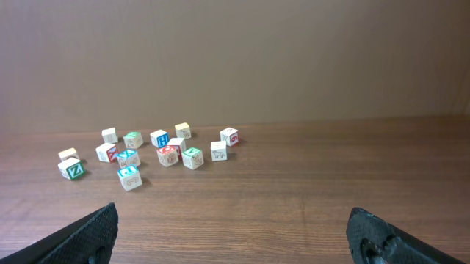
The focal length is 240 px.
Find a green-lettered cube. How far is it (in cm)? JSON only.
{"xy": [70, 166], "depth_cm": 45.5}
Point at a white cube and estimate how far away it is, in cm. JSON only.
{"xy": [129, 175], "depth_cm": 41.0}
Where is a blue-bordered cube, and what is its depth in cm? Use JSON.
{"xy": [128, 157], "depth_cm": 46.4}
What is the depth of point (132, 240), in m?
0.318
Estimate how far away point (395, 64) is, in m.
0.538
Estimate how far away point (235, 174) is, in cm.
43.2
